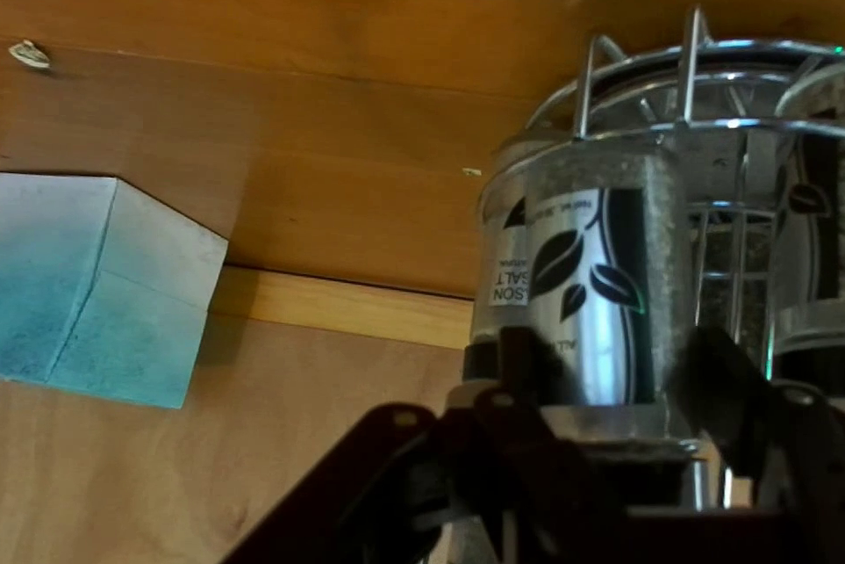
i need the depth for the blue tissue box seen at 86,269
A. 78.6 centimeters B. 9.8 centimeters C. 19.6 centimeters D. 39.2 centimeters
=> D. 39.2 centimeters
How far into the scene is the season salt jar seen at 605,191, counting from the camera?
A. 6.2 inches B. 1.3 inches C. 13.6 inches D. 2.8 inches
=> A. 6.2 inches
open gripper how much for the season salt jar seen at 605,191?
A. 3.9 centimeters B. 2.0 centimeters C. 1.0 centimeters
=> A. 3.9 centimeters
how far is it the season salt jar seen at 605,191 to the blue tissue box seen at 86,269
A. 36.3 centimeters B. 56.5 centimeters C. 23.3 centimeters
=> A. 36.3 centimeters
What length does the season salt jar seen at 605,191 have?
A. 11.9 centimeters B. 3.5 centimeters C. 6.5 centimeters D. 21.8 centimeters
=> C. 6.5 centimeters
